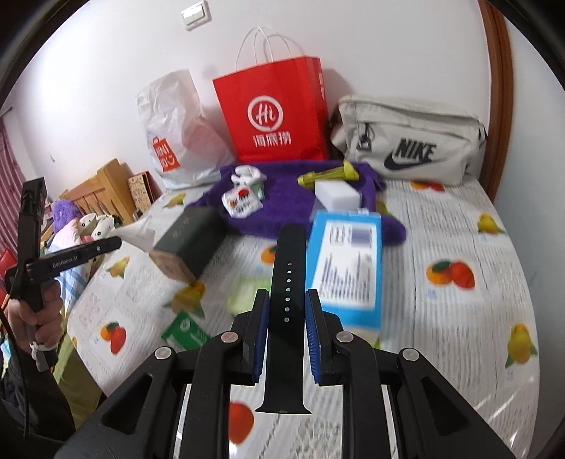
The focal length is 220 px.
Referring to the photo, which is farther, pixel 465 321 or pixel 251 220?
pixel 251 220

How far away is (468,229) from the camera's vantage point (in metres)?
0.286

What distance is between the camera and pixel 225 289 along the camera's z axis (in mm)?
301

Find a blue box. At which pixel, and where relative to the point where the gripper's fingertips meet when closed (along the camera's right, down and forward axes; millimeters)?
(348, 268), offset (62, -7, 90)

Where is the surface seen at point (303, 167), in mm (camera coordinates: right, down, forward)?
(37, -165, 471)

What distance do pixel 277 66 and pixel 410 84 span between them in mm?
330

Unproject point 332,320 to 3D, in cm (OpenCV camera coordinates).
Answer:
(2.0, 3.6, 9.1)

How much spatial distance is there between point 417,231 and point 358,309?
0.207 m

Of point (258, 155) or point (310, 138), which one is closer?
point (310, 138)

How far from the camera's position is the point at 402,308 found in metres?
0.228

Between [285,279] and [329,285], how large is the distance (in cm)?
9.8

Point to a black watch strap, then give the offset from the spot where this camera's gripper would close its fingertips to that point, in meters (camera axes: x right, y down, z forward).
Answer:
(287, 303), offset (-0.001, -0.002, -0.013)

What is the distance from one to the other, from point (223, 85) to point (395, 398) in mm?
564

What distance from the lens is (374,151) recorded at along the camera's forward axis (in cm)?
39.9

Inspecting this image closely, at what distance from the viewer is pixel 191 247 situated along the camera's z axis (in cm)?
30.1

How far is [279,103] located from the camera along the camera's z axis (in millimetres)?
397

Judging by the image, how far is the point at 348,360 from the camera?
66mm

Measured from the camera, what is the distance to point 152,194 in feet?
2.816

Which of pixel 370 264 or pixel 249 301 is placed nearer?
pixel 370 264
